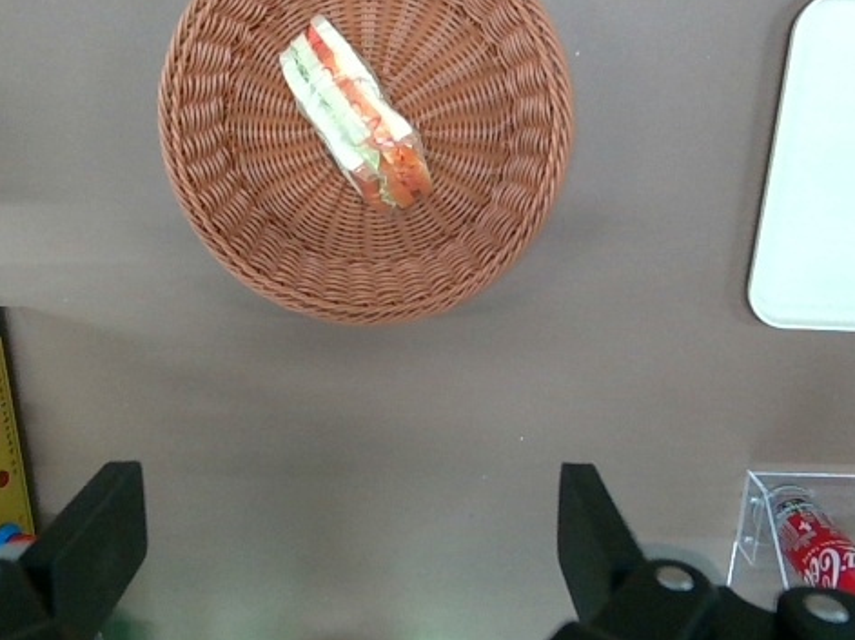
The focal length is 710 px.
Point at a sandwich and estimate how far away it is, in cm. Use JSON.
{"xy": [349, 113], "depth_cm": 44.5}
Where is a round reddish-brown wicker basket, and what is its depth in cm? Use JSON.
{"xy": [226, 167], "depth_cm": 54.2}
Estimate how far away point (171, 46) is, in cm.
48.4
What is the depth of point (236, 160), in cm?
54.7
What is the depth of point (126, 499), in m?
0.140
